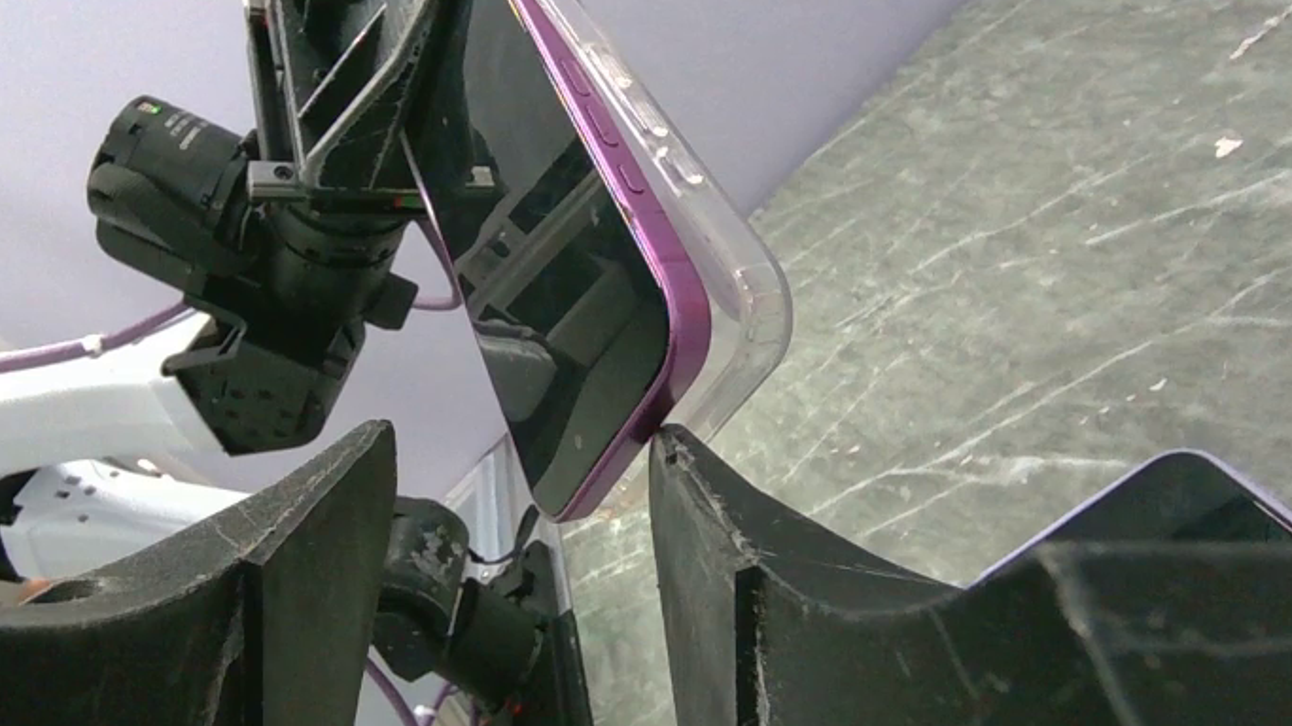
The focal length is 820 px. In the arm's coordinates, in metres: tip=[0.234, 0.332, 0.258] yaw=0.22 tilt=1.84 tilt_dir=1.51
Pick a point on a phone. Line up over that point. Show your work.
Phone: at (591, 246)
Spot straight below the gripper: (579, 481)
Offset right in the image ≈ 0.030 m
Offset up in the image ≈ 0.018 m
Image right, in the arm's axes = (cos(yaw), sin(yaw)) = (cos(0.22), sin(0.22)) = (0.976, 0.218)
Image up, in the arm's axes = (-sin(yaw), cos(yaw)) = (-0.218, 0.976)
Move = offset right × image right + offset up × image up = 0.030 × (0.976, 0.218) + 0.018 × (-0.218, 0.976) = (0.025, 0.024) m
Goal = tip + move = (0.234, 0.332) + (0.025, 0.024) = (0.259, 0.356) m
Length of the move = √(0.025² + 0.024²) = 0.035 m
Lined up to begin with (within 0.02 m)? 0.035 ≥ 0.02, so no
